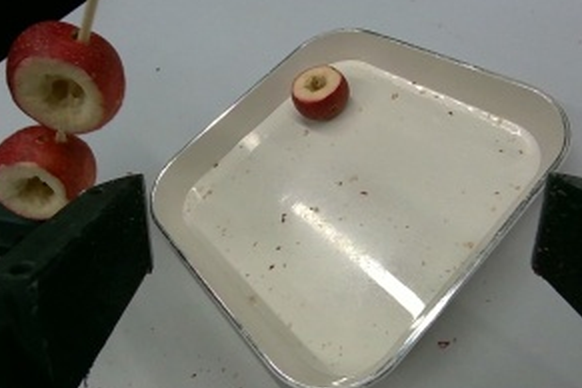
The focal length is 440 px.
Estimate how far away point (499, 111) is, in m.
0.194
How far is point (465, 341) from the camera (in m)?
0.149
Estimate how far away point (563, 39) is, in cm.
21.4
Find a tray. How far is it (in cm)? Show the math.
Pixel: (333, 221)
Endpoints: (228, 317), (477, 68)
Size in pixels = √((477 − 228)² + (317 − 68)²) = 352 px
Actual size ≈ 15.1 cm
Depth = focal length × actual size ÷ size in pixels = 440 × 15.1 ÷ 352 = 18.9 cm
